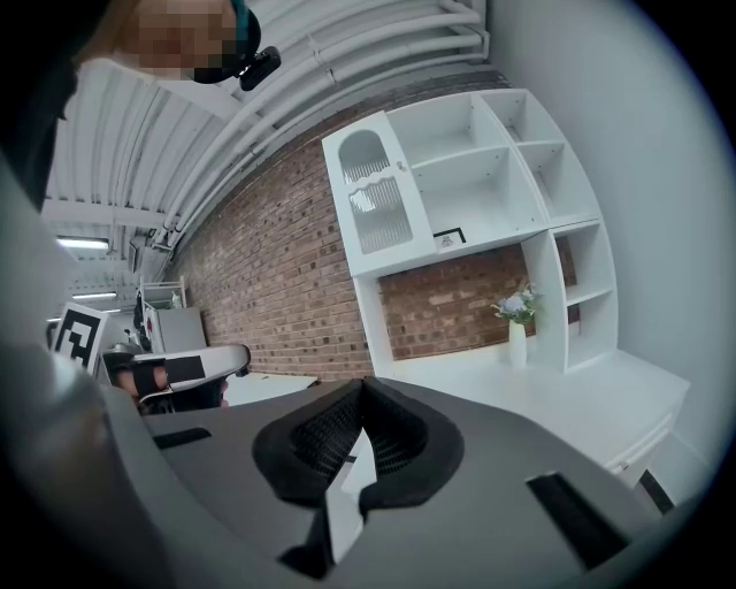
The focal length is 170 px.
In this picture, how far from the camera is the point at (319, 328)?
Maybe 104.1 cm.

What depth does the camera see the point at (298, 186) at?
I'd estimate 105.4 cm.

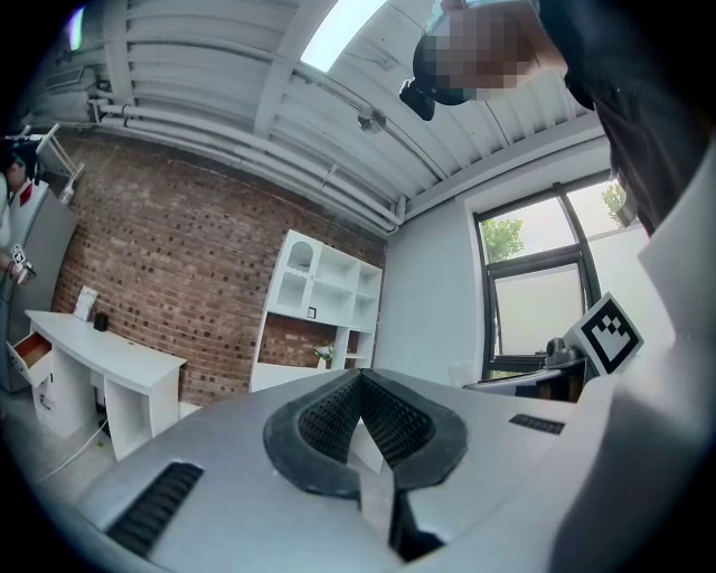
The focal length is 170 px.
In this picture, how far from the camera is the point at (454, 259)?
Maybe 147.7 cm.

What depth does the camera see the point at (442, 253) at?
I'd estimate 160.5 cm.

